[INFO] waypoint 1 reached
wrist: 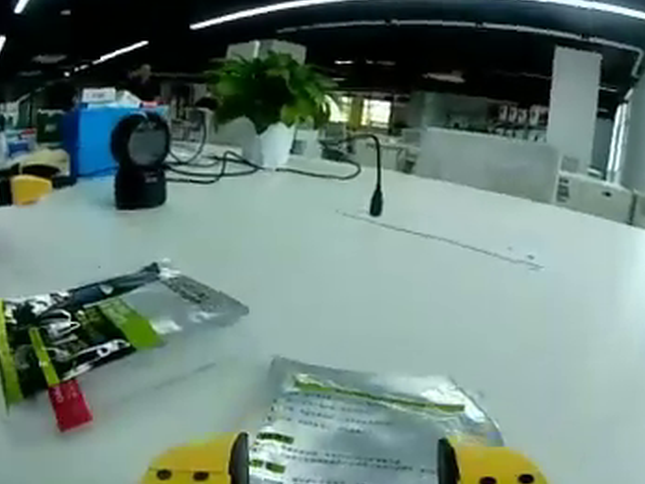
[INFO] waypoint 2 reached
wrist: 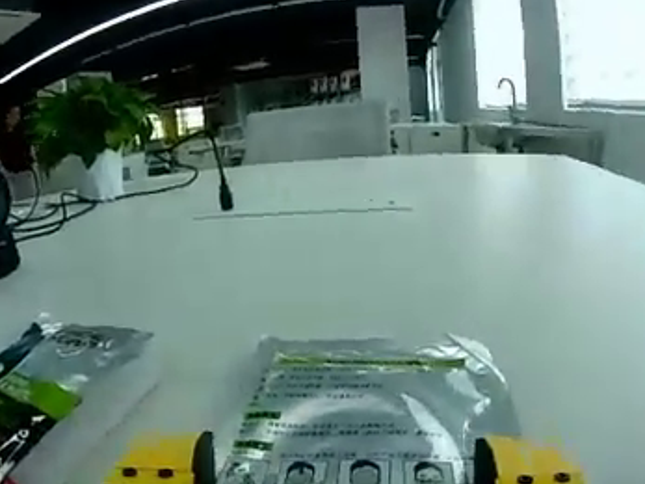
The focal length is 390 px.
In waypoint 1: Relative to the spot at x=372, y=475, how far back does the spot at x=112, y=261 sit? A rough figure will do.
199 mm
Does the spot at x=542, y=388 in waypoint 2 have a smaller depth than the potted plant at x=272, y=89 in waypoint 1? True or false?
true
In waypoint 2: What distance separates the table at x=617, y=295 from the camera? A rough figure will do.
212 mm
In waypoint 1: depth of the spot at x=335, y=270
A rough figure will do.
356 mm
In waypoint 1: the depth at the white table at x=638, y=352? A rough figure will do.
225 mm
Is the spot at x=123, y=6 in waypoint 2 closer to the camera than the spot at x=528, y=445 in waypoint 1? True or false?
false
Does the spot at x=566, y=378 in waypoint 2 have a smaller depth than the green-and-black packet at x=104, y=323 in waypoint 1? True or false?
true
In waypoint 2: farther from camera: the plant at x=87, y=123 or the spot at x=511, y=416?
the plant at x=87, y=123
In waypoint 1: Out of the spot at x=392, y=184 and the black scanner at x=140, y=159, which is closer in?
the black scanner at x=140, y=159
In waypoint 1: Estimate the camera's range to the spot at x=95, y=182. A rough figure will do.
683 mm
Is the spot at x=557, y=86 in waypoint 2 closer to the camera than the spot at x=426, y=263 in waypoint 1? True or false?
false
